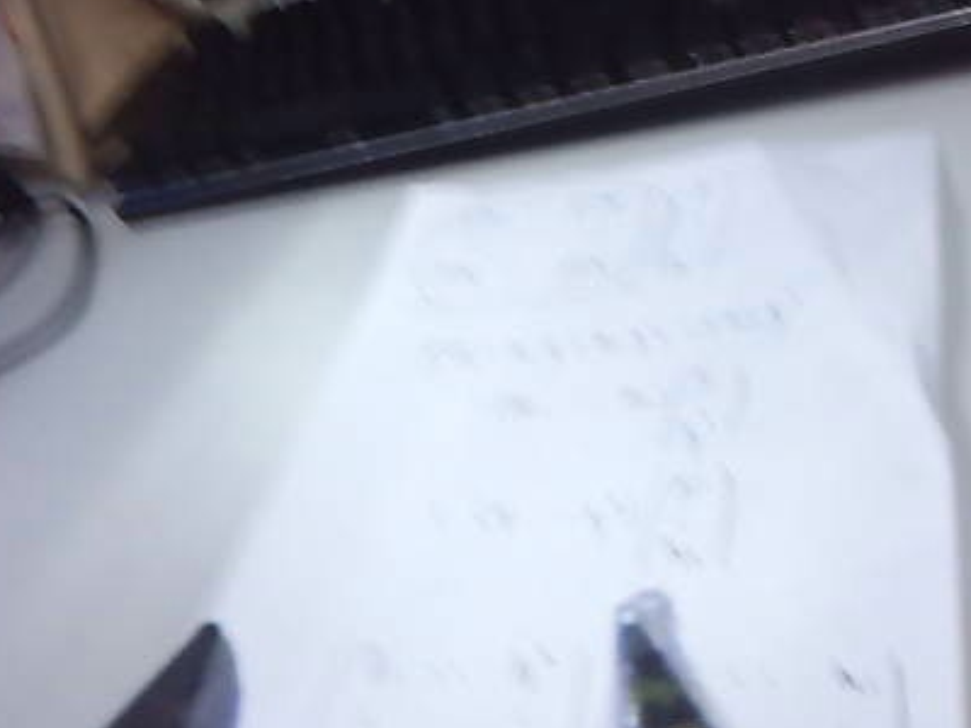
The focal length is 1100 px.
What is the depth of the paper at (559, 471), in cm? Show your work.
Physical size ≈ 20.5 cm
Endpoints: (283, 476), (948, 466)
Apparent size = √((948 - 283)² + (476 - 466)²) = 665 px
Distance from the camera = focal length × physical size / apparent size = 1100 × 20.5 / 665 = 33.9 cm
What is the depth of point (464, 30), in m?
0.50
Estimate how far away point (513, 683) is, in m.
0.28
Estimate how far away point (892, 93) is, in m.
0.42
